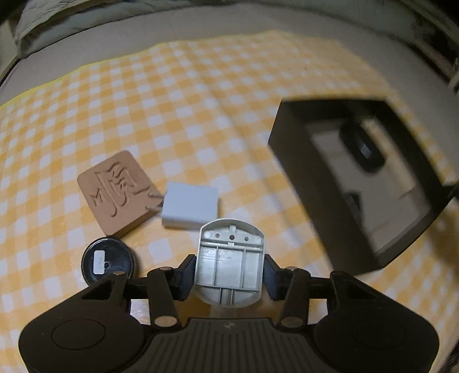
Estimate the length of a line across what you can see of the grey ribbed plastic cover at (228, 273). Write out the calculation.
Actual size ≈ 5.9 cm
Edge pixels: (225, 308), (233, 219)
Size in the image = sqrt((233 - 225)^2 + (308 - 219)^2) = 89 px
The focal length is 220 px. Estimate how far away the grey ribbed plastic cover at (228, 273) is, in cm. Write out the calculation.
Depth = focal length * actual size / size in the image = 220 * 5.9 / 89 = 14.6 cm
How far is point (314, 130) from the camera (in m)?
0.250
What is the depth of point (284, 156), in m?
0.220
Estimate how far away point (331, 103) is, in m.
0.212
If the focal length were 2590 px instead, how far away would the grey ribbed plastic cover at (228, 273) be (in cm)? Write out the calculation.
Depth = focal length * actual size / size in the image = 2590 * 5.9 / 89 = 171.7 cm
